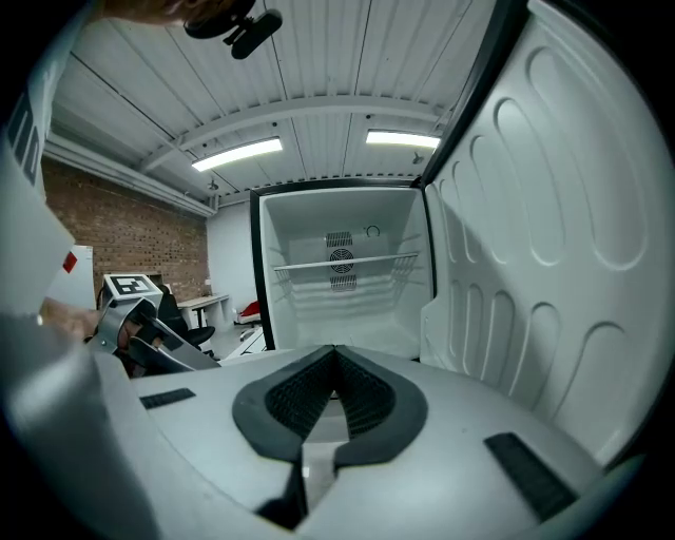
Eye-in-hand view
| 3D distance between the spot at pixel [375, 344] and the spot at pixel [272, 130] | 2.60 meters. |
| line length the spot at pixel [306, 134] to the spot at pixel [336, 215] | 2.31 meters. |
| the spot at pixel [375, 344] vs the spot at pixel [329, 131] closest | The spot at pixel [375, 344]. |
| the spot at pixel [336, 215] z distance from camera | 0.45 meters. |
